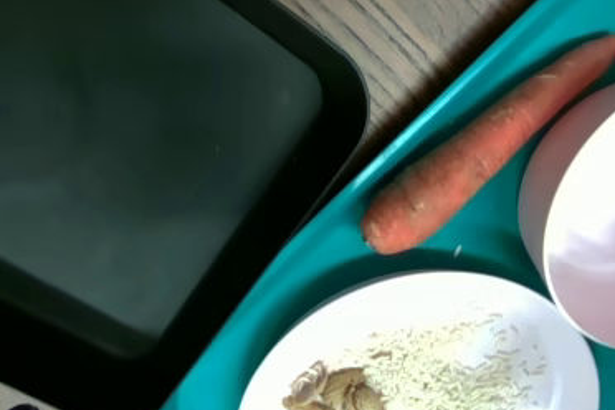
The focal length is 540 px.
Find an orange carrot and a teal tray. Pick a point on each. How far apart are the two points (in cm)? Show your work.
Orange carrot: at (432, 190), depth ≈ 21.6 cm
Teal tray: at (324, 262), depth ≈ 25.5 cm
Offset across the image ≈ 4.9 cm
Depth offset = 25.5 - 21.6 = 3.9 cm
Straight-line distance = √(offset across the image² + depth offset²) = √(4.9² + 3.9²) = 6.3 cm
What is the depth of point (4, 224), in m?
0.24
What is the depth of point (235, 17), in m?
0.21
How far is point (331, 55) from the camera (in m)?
0.21
